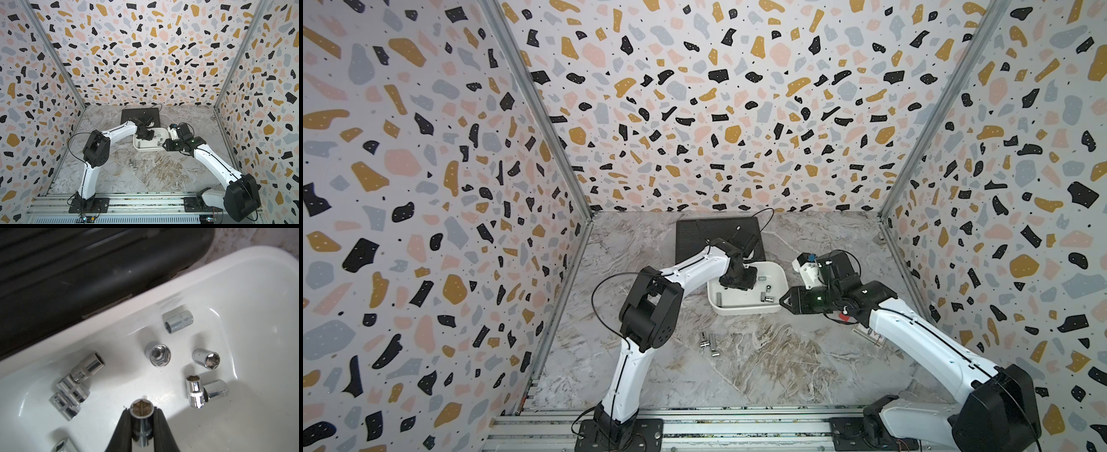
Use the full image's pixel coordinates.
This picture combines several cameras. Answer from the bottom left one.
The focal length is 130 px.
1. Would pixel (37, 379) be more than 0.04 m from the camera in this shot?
Yes.
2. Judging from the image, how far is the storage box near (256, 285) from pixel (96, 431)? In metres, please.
0.169 m.
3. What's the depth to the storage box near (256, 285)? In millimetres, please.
83 mm.
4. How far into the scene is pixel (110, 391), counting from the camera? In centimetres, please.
11.8 cm.
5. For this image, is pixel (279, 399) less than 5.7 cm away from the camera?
No.
